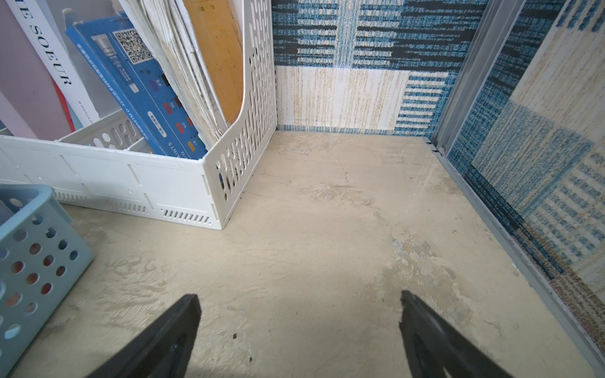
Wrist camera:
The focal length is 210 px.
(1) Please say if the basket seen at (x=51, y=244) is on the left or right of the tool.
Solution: Left.
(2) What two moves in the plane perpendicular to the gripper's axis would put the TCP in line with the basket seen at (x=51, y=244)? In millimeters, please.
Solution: Left by 211 millimeters, down by 33 millimeters.
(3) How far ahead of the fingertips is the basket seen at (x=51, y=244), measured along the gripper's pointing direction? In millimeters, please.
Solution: ~76 millimeters.
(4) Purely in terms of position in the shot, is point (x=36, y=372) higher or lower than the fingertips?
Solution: Lower.
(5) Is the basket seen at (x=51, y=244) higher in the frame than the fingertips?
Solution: Yes.
